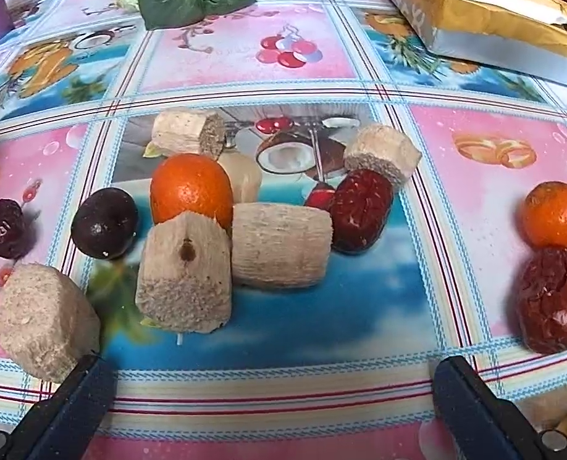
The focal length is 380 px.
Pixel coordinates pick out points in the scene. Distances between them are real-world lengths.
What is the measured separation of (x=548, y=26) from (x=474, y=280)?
0.668ft

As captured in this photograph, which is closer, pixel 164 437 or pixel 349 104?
pixel 164 437

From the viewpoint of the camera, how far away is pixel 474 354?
115 millimetres

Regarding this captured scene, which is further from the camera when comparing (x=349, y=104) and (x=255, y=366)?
(x=349, y=104)

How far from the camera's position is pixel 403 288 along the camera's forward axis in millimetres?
129

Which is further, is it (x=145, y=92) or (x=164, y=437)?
(x=145, y=92)

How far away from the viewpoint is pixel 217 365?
11.2 cm

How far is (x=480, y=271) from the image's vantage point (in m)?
0.13

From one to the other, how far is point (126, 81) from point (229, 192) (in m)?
0.14

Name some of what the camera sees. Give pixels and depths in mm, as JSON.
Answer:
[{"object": "small dark date", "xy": [9, 227], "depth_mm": 124}, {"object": "orange mandarin", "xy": [191, 190], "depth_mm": 116}, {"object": "red date", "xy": [361, 209], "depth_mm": 127}, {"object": "dark round fruit", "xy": [105, 230], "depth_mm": 122}]

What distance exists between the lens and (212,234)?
0.360ft

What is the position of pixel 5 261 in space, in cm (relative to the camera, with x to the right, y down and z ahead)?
(-12.0, 1.2, 13.2)

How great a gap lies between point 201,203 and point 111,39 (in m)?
0.22

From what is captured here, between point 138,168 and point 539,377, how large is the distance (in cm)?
18.6

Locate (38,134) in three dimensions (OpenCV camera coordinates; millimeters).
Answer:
(-137, -56, 177)

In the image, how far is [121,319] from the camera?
12.0cm

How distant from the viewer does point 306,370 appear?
11.2 cm

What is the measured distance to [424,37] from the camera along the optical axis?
22.9cm
